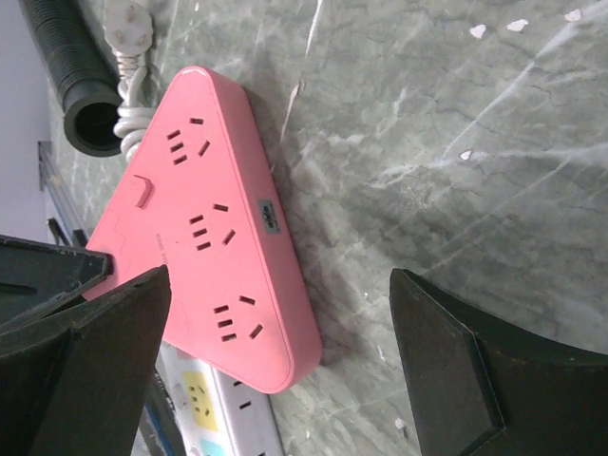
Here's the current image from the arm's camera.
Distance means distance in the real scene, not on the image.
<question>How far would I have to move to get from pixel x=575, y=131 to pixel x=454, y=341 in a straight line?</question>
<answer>Around 0.063 metres.</answer>
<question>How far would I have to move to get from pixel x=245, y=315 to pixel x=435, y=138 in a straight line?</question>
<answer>Around 0.104 metres.</answer>
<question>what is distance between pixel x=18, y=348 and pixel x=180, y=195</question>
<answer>Around 0.120 metres.</answer>
